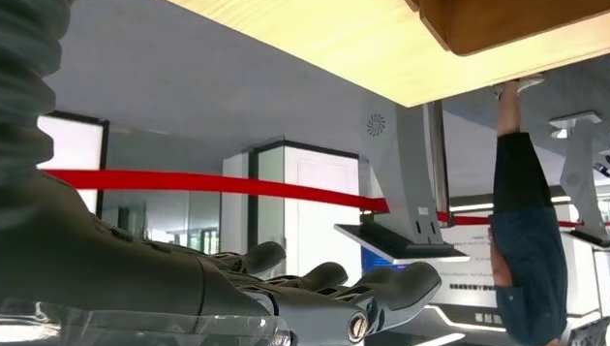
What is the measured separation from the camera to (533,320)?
5.947 ft

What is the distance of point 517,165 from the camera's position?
1957mm

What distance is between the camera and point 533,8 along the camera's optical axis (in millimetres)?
207

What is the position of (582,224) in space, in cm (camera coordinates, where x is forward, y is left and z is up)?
(288.7, -202.0, -37.4)

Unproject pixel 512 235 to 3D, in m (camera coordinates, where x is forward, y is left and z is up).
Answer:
(1.904, -0.982, -0.293)

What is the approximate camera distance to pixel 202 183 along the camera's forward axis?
1.182m

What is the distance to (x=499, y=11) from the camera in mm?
220

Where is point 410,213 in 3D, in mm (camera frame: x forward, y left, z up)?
(1493, -383, -147)

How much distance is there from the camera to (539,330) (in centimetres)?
179.6

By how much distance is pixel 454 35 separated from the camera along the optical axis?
23.7cm

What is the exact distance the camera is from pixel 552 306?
1.820m

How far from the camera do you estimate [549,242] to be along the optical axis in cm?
187.1
